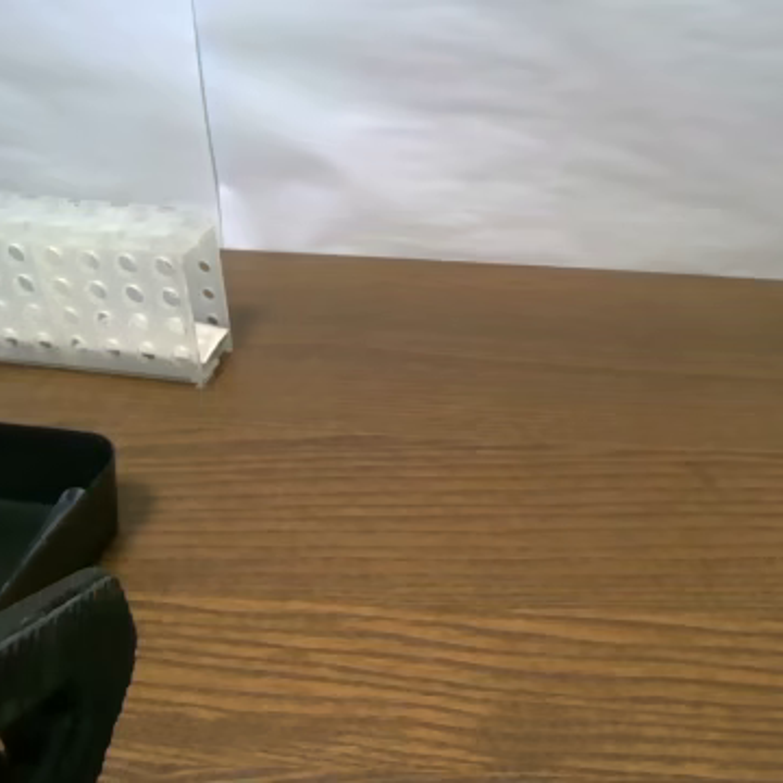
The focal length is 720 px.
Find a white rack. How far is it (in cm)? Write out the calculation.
Position in the image: (53, 281)
Edge pixels: (48, 365), (62, 200)
Size in pixels = √((62 − 48)² + (365 − 200)²) = 166 px
True size ≈ 10.4 cm
Depth = focal length × true size ÷ size in pixels = 720 × 10.4 ÷ 166 = 45.1 cm
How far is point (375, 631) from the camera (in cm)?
29.8
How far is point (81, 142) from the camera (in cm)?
57.5
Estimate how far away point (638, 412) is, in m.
0.45
